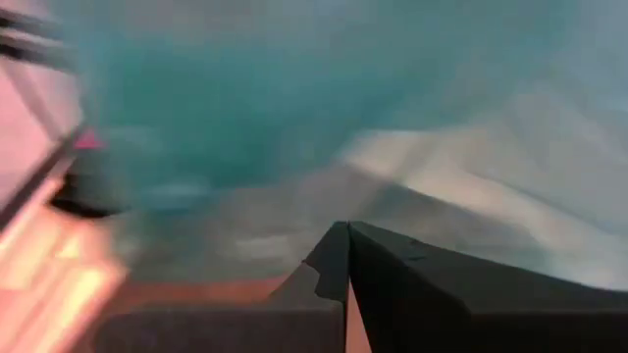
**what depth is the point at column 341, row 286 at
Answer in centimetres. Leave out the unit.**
6.6

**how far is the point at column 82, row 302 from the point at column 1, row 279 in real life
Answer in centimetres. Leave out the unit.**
7.2

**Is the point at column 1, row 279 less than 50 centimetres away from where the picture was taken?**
Yes.

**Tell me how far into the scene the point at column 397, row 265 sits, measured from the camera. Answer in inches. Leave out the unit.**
2.8

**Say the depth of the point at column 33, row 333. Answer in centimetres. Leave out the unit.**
27.2

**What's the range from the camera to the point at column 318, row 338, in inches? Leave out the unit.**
1.5

